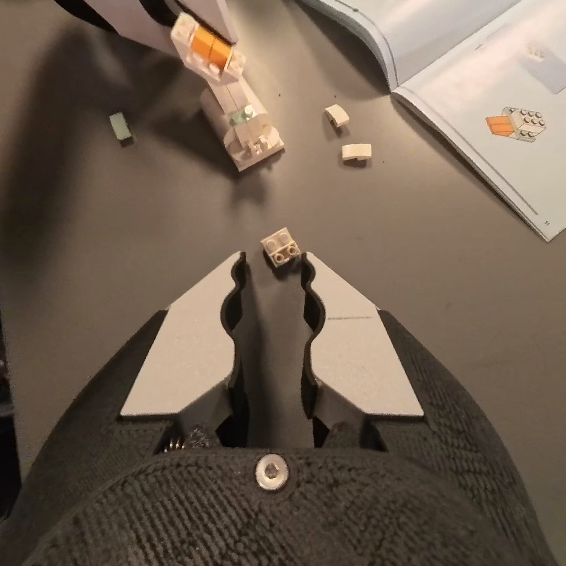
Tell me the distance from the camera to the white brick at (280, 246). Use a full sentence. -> The white brick at (280, 246) sits 15.5 centimetres from the camera.
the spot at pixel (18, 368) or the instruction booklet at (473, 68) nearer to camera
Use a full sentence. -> Between the instruction booklet at (473, 68) and the spot at pixel (18, 368), the nearer to the camera turns out to be the spot at pixel (18, 368).
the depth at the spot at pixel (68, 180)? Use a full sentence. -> From the viewpoint of this photo, the spot at pixel (68, 180) is 16.8 centimetres away.
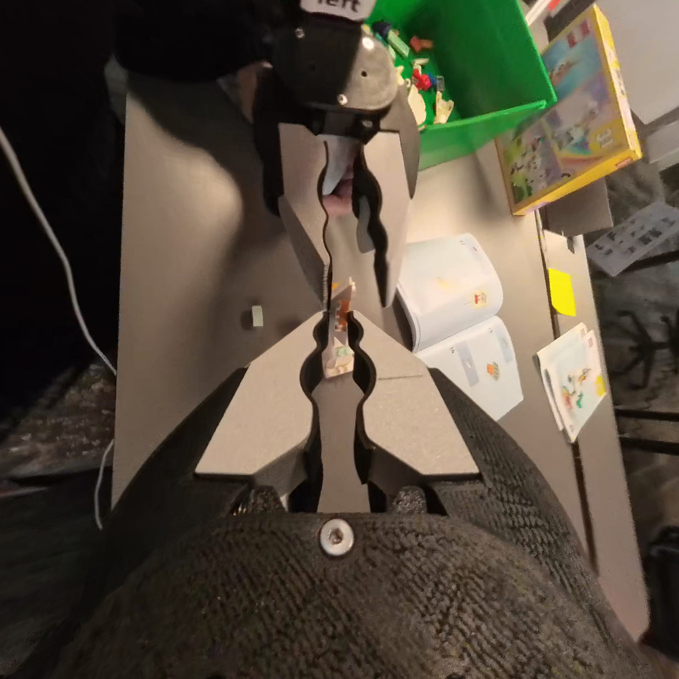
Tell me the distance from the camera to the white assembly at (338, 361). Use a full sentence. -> The white assembly at (338, 361) sits 25.9 centimetres from the camera.
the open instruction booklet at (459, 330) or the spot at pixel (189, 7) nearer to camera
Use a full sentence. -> Between the spot at pixel (189, 7) and the open instruction booklet at (459, 330), the nearer to the camera turns out to be the spot at pixel (189, 7).
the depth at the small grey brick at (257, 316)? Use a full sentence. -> From the viewpoint of this photo, the small grey brick at (257, 316) is 23.6 centimetres away.
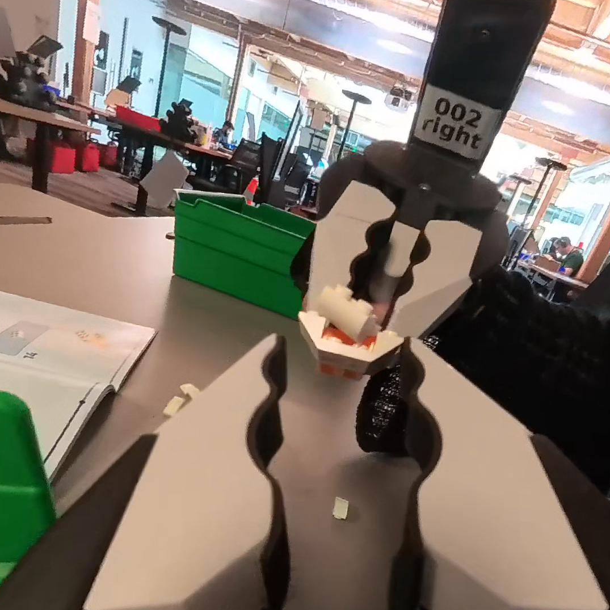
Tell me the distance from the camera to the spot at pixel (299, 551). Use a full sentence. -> The spot at pixel (299, 551) sits 22.0 centimetres from the camera.
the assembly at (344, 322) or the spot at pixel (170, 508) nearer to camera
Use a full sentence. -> Between the spot at pixel (170, 508) and the assembly at (344, 322), the nearer to the camera turns out to be the spot at pixel (170, 508).
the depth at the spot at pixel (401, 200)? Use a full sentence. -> From the viewpoint of this photo, the spot at pixel (401, 200) is 23.2 centimetres away.
